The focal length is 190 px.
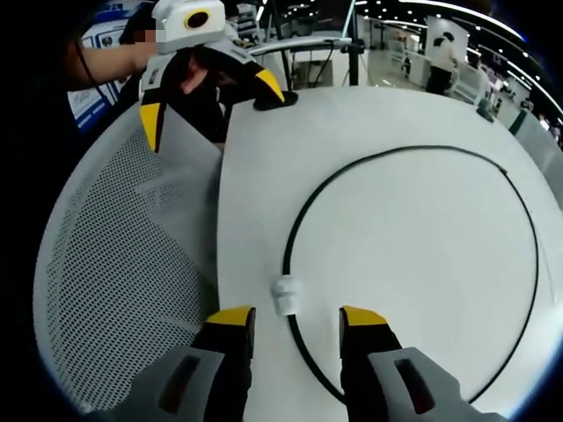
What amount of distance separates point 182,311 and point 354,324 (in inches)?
6.39

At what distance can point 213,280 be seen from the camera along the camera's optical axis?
0.623 ft

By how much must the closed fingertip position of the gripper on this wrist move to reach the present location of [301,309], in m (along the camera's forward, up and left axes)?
(0.017, -0.014, -0.006)

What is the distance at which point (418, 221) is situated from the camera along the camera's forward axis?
0.562ft

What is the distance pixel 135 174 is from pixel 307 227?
8.01 inches

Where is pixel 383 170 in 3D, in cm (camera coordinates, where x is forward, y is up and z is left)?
(21.8, 6.4, -12.3)

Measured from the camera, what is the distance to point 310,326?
134 millimetres

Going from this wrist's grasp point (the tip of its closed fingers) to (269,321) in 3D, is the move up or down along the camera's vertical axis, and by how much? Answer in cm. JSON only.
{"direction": "down", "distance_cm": 2.5}

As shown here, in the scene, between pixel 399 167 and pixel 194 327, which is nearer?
pixel 194 327

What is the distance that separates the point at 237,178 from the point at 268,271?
5.39 inches

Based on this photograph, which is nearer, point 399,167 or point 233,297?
point 233,297

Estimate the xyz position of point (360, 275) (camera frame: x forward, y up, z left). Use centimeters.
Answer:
(15.2, -5.1, -6.3)

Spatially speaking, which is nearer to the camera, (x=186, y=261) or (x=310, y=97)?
(x=186, y=261)

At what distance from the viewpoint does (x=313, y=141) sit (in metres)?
0.265

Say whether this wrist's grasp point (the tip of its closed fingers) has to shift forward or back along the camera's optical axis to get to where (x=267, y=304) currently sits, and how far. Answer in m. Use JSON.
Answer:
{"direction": "forward", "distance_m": 0.023}

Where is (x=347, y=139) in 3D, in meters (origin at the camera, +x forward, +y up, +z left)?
(0.261, 0.123, -0.090)

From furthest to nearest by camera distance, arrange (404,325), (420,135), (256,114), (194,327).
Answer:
1. (256,114)
2. (420,135)
3. (194,327)
4. (404,325)

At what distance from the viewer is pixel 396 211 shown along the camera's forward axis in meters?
0.182

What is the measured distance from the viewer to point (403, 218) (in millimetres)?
176

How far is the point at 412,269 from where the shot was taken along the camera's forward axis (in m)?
0.145

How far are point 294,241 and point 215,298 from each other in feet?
0.352

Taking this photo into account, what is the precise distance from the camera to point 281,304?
0.146 m

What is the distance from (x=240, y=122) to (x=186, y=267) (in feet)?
0.980

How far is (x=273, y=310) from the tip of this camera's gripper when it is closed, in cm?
3.1

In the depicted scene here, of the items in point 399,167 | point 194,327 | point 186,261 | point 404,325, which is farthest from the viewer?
point 399,167

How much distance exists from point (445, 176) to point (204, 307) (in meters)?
0.360

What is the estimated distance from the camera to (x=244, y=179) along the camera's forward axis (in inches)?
9.34
